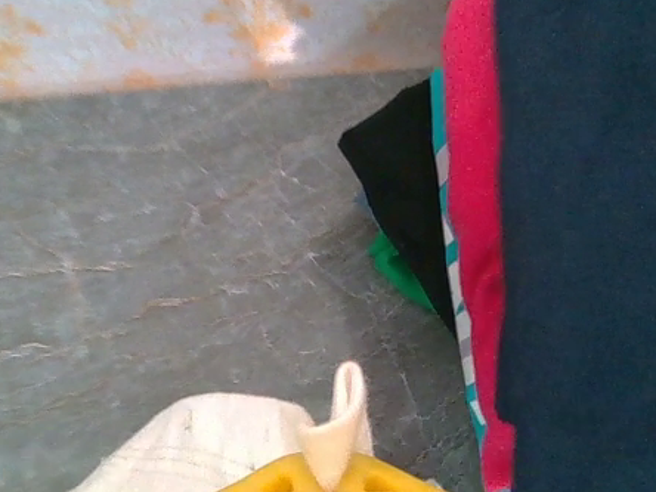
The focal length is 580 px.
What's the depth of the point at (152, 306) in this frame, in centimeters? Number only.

28

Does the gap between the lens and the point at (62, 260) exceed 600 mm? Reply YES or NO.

NO

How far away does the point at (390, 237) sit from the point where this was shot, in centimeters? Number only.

26

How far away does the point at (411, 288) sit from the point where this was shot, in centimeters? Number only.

29

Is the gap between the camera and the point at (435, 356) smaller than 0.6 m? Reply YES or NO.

YES

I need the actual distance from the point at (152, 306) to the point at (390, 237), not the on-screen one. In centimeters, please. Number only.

12

